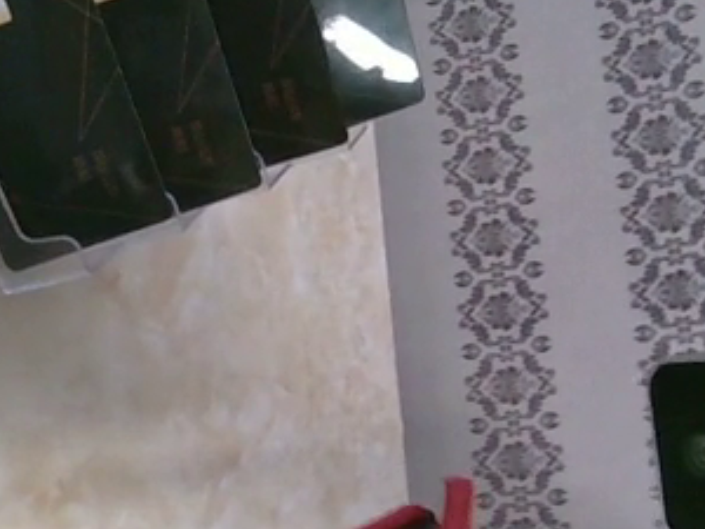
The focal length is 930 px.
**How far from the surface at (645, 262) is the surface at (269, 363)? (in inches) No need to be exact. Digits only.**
14

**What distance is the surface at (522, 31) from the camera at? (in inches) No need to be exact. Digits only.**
31

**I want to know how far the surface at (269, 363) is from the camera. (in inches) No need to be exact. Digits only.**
19

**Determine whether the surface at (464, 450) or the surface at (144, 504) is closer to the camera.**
surface at (144, 504)

